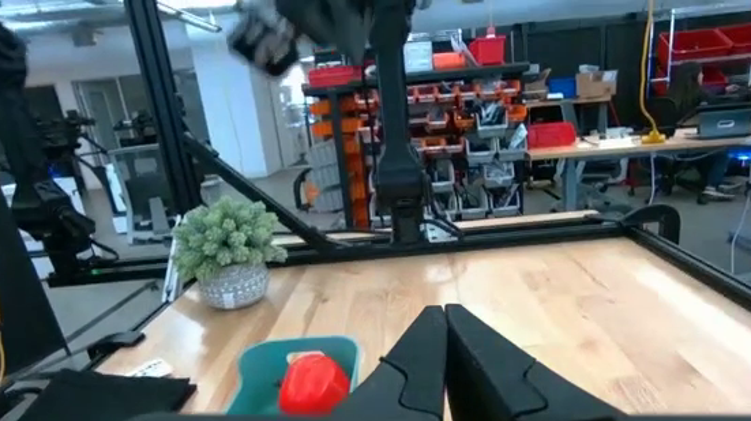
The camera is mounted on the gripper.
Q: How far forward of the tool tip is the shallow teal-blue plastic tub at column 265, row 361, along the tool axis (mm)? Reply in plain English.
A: Moving straight along its axis, the tool tip reaches the level of the shallow teal-blue plastic tub at column 265, row 361 after 226 millimeters.
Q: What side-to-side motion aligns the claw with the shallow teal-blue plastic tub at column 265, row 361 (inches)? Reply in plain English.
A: I need to move sideways to line up with the shallow teal-blue plastic tub at column 265, row 361, and the move is 5 inches to the left.
